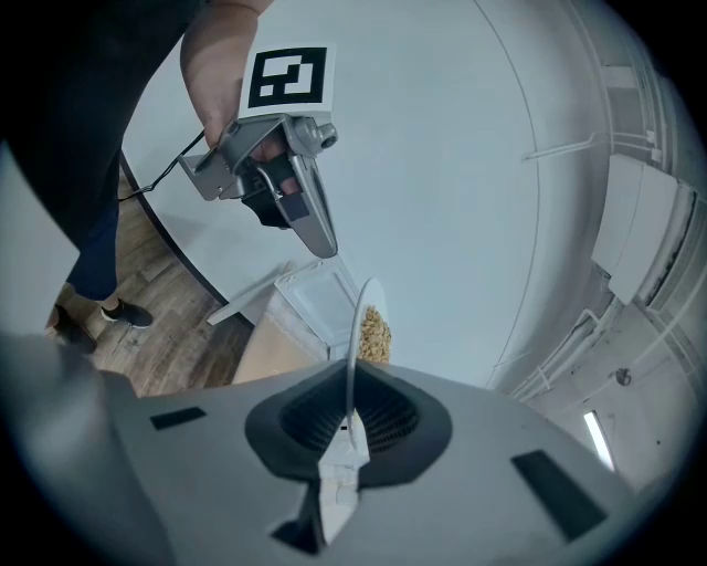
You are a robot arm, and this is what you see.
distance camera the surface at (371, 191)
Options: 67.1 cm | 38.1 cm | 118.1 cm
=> 67.1 cm
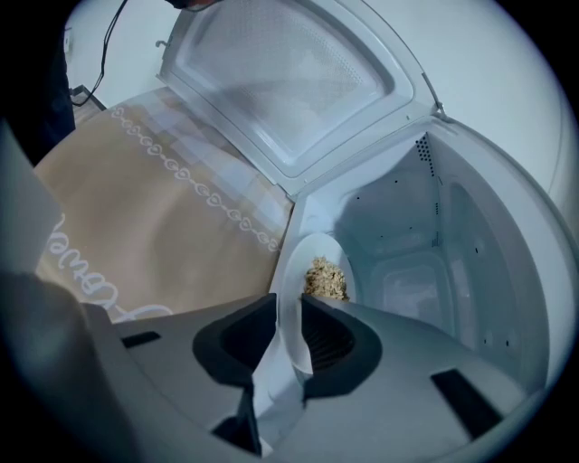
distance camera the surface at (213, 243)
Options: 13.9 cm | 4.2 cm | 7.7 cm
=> 13.9 cm
